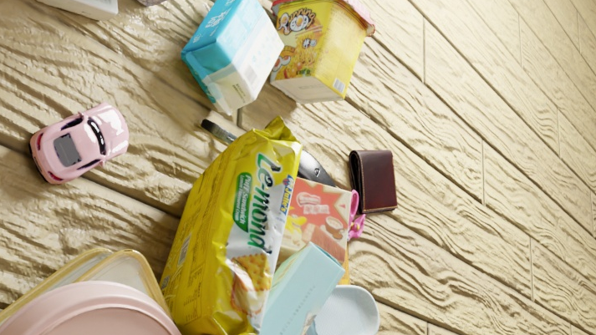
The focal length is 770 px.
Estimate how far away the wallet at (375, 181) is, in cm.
116.0
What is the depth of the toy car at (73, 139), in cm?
71.9
